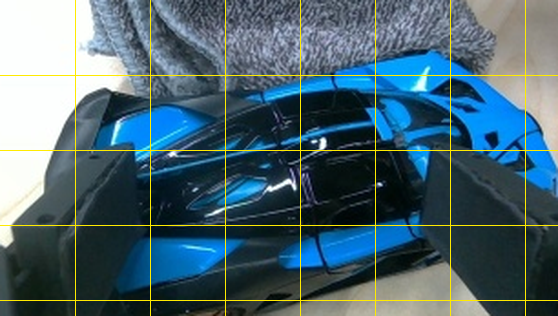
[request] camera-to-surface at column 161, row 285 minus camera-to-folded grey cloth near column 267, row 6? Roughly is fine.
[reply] -0.05 m
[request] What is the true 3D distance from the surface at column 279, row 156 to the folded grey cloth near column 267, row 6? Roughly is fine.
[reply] 0.06 m
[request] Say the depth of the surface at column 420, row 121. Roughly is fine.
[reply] 0.12 m
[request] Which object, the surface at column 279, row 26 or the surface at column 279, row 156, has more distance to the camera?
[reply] the surface at column 279, row 26
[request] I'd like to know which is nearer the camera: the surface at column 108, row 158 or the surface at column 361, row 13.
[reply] the surface at column 108, row 158
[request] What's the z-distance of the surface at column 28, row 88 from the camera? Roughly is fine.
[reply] 0.16 m
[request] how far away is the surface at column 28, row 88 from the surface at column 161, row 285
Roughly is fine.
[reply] 0.12 m
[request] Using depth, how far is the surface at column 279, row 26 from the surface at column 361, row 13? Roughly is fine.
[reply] 0.03 m
